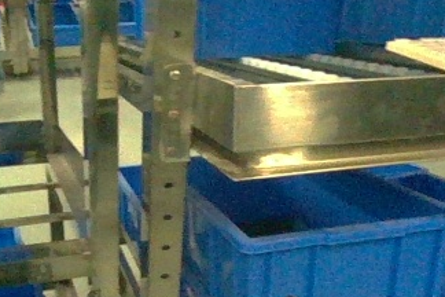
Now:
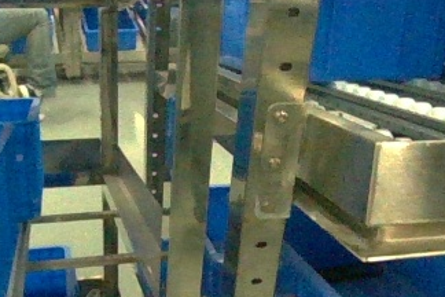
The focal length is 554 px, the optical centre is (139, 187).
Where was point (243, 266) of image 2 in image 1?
[155, 204]
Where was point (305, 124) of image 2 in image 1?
[195, 81]
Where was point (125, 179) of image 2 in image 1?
[65, 154]
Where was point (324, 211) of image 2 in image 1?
[213, 150]
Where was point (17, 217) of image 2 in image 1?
out of view
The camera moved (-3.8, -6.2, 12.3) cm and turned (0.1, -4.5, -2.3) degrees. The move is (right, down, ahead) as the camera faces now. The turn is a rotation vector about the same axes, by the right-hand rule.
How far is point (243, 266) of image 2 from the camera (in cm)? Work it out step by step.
Match in image 1: (155, 204)
Lens distortion: small
Without the rotation = (155, 204) rotated by (-0.1, 4.5, 2.3) degrees = (198, 207)
Shift in y = 207 − 266 = -59 px
Pixels from centre = 207 − 187 = 20 px
Depth = (focal length × move down − pixels from centre × move ahead) ÷ shift = (554 × (-6.2) − 20 × 12.3) ÷ (-59) = (-3434.8 − 246) ÷ (-59) = -3680.8 ÷ (-59) = 62.4 cm
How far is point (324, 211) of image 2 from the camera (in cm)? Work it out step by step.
Match in image 1: (213, 150)
Lens distortion: small
Without the rotation = (213, 150) rotated by (-0.1, 4.5, 2.3) degrees = (259, 154)
Shift in x = 259 − 324 = -65 px
Pixels from centre = 259 − 139 = 120 px
Depth = (focal length × move right − pixels from centre × move ahead) ÷ shift = (554 × (-3.8) − 120 × 12.3) ÷ (-65) = (-2105.2 − 1476) ÷ (-65) = -3581.2 ÷ (-65) = 55.1 cm
